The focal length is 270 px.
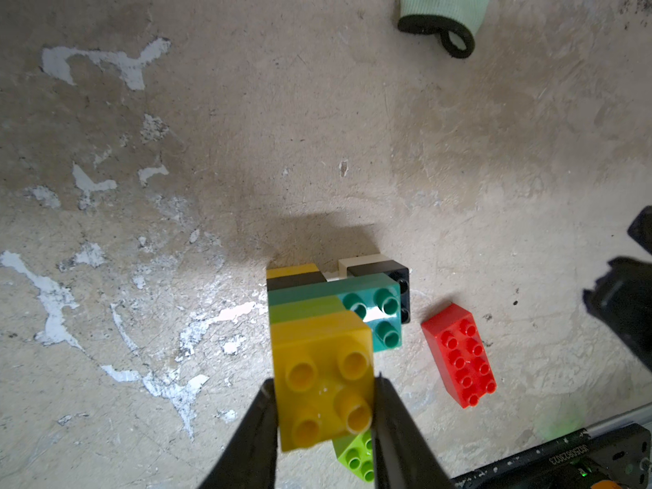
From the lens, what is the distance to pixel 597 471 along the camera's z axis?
0.249m

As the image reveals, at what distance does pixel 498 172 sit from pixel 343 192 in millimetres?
123

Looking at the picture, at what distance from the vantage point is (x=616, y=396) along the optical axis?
27.3 centimetres

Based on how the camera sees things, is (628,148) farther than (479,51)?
Yes

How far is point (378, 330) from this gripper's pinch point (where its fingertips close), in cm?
4.4

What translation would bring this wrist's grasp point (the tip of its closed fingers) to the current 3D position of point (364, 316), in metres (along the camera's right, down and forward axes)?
(0.017, -0.018, 0.032)

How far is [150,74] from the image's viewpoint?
14.8 cm

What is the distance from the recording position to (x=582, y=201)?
228 millimetres

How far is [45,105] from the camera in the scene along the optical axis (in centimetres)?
14.0

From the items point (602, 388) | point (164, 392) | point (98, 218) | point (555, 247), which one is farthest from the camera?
point (602, 388)

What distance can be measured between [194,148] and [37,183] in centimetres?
7.9

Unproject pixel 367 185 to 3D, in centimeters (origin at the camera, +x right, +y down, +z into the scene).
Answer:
(2.8, -3.7, 18.4)

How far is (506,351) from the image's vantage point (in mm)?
232

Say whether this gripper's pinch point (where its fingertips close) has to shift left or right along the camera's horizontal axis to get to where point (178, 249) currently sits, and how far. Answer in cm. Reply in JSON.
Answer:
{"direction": "left", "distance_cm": 8.8}

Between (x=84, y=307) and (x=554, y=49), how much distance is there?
354 millimetres

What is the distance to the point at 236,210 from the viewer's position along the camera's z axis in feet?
0.550

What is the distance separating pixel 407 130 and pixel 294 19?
3.68 inches

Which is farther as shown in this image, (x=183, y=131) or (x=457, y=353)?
(x=457, y=353)

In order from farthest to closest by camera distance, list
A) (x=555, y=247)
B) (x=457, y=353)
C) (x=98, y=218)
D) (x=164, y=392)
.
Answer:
(x=555, y=247) > (x=457, y=353) > (x=164, y=392) > (x=98, y=218)

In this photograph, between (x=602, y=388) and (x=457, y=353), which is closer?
(x=457, y=353)

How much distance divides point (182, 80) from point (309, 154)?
0.258 ft

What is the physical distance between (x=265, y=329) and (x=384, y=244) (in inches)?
3.82

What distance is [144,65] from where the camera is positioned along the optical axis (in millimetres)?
147

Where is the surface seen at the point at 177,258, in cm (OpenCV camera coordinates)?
(-8.8, 0.8, 16.4)

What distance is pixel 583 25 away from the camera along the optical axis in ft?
0.670

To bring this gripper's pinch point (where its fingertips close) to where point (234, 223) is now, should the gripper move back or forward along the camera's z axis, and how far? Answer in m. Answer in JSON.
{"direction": "forward", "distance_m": 0.072}

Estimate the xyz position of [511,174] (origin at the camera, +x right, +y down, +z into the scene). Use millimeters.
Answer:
(142, -51, 208)
